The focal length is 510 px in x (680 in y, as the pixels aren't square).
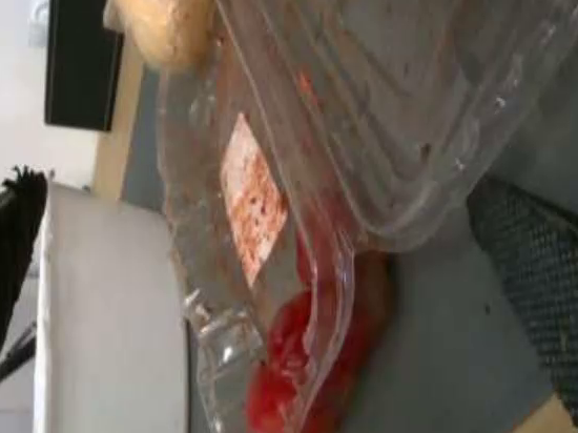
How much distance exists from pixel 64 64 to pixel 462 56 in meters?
0.656

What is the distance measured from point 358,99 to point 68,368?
200 millimetres

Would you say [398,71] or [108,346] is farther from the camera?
[108,346]

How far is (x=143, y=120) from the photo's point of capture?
0.507m

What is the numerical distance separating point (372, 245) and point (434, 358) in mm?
30

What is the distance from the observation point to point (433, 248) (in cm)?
15.0

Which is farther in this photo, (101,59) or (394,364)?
(101,59)

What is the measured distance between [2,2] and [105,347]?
0.600 m

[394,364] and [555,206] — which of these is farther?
[394,364]

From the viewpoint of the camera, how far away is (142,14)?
0.310 m

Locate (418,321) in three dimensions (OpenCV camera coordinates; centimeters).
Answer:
(3.7, 2.2, 15.5)

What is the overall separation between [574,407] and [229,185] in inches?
7.06

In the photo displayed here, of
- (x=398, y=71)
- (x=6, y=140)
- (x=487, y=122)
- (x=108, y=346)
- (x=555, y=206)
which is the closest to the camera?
(x=555, y=206)

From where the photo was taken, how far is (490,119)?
13.2cm

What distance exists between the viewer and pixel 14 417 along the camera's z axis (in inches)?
48.76

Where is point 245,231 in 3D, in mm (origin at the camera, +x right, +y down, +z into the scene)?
(-21, 5, 237)

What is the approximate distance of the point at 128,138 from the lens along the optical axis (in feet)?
2.000

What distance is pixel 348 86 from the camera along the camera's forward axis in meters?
0.182

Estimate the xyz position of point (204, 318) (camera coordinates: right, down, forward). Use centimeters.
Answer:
(-3.6, 3.3, 21.7)

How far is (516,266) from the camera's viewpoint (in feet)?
0.372

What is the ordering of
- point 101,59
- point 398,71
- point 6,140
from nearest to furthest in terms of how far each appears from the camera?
1. point 398,71
2. point 101,59
3. point 6,140

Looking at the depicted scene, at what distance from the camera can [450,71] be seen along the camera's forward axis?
0.142 m

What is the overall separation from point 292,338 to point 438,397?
4.6 centimetres
